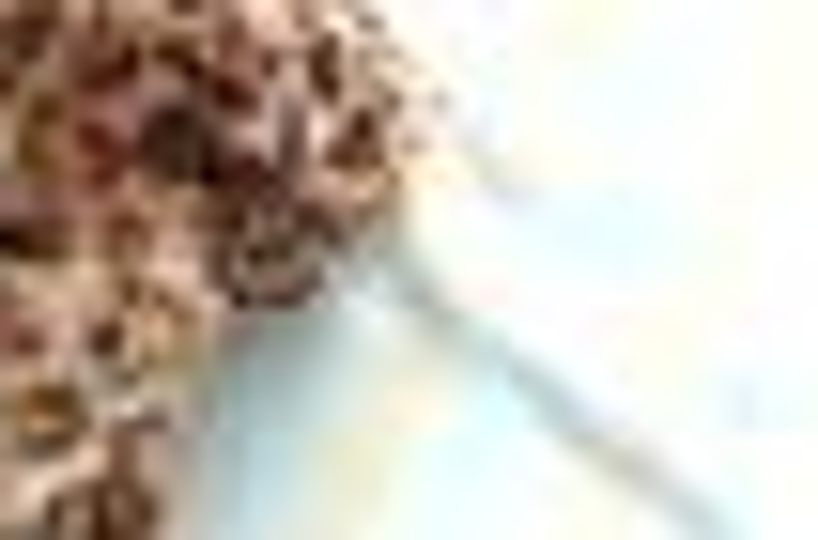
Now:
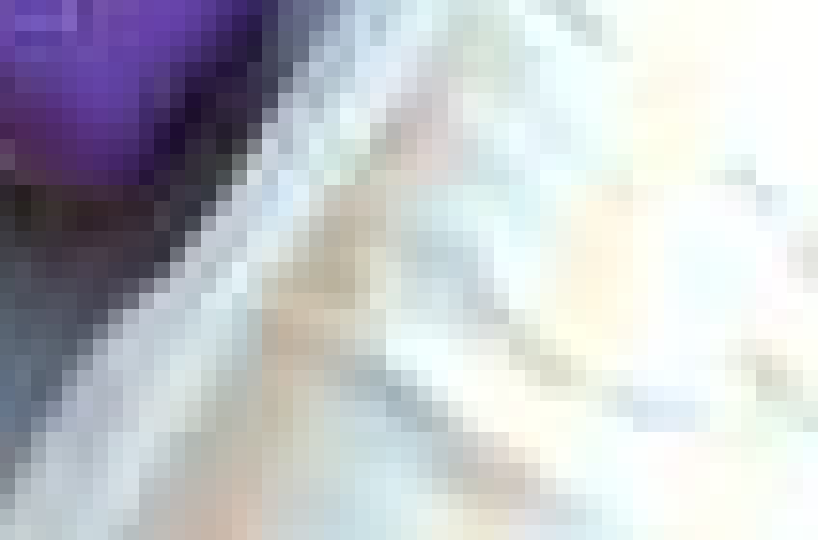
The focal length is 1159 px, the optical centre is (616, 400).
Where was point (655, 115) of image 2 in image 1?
hidden
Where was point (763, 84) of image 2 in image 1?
out of view
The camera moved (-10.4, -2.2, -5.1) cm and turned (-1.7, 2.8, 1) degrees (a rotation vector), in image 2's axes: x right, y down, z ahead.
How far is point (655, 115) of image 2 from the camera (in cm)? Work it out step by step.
Match in image 1: hidden, so can't triangulate
Estimated depth ≈ 31.5 cm
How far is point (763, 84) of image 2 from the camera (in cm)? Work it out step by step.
Match in image 1: out of view, so can't triangulate
Estimated depth ≈ 32.8 cm
